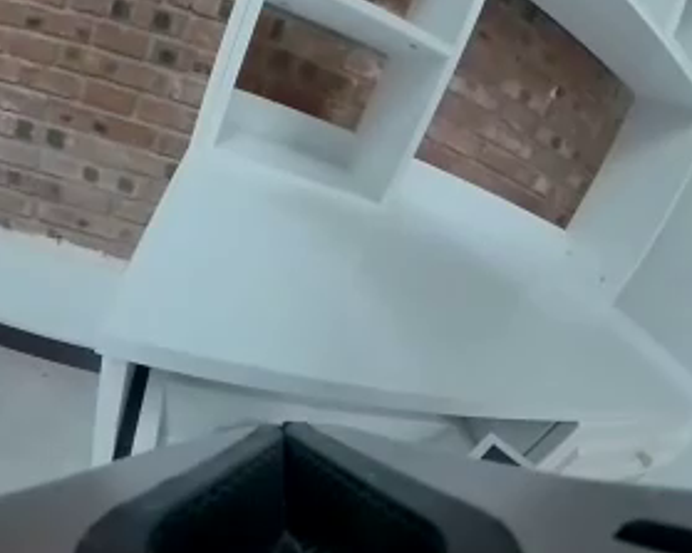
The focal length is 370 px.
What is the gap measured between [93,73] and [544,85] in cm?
101.9

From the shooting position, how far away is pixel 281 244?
1.036ft

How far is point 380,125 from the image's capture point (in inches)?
23.27

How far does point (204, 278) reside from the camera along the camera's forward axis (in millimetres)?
225

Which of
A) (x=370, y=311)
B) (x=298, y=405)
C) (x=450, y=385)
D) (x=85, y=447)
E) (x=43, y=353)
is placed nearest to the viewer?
(x=450, y=385)

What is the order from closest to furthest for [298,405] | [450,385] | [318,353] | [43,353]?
1. [318,353]
2. [450,385]
3. [298,405]
4. [43,353]

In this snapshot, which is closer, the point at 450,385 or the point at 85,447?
the point at 450,385

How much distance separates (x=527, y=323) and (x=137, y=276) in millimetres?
410

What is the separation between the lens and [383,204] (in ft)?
1.781

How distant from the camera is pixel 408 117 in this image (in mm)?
517

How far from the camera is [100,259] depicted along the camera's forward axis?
73.5cm

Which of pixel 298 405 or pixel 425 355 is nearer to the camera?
pixel 425 355

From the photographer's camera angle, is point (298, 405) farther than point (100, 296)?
No

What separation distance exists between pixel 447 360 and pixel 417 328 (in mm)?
35

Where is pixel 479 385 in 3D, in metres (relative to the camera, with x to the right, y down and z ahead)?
(0.099, 0.081, 0.276)

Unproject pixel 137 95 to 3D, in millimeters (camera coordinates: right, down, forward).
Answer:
(-392, -347, 588)

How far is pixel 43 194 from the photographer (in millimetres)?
626

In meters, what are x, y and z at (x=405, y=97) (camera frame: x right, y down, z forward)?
(0.098, -0.269, 0.535)

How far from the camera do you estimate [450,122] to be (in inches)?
31.97

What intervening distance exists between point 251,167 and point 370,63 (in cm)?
41.2

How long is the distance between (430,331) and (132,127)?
2.182 feet

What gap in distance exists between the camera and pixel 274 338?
21.3 centimetres

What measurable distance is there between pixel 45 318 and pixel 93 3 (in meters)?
0.756
